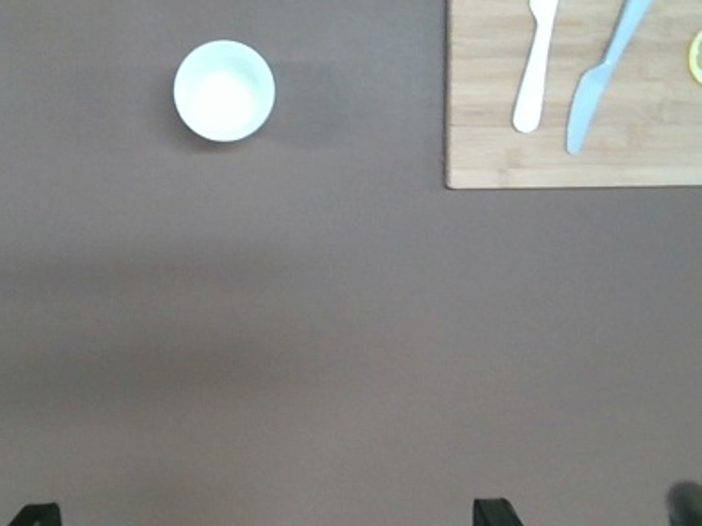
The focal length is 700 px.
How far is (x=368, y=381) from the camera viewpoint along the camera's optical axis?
2.160 ft

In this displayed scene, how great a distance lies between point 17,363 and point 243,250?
9.34 inches

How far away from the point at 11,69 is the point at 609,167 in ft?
1.756

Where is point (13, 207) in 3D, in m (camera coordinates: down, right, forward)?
(-0.050, -0.304, 0.607)

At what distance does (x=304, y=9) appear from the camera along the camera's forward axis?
0.601 meters

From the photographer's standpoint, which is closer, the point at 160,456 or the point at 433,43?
the point at 433,43

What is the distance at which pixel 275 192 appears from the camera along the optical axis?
0.624m

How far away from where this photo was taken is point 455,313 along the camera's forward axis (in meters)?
0.654

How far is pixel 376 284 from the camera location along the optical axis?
2.112 ft

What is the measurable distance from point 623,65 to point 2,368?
0.624 metres

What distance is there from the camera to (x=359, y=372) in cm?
65.6

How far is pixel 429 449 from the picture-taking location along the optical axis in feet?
2.212

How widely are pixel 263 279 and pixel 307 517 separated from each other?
9.47 inches

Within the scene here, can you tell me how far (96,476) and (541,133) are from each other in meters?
0.522

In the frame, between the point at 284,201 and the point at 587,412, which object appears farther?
the point at 587,412

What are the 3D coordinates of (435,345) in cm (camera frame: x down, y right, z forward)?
(7.7, 7.8, 65.7)

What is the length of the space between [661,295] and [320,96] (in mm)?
368

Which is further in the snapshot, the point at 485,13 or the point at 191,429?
the point at 191,429

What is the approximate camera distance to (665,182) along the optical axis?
640 millimetres

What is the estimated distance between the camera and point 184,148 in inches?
24.04

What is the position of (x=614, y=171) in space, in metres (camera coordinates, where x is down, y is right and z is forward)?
(-0.082, 0.235, 0.633)
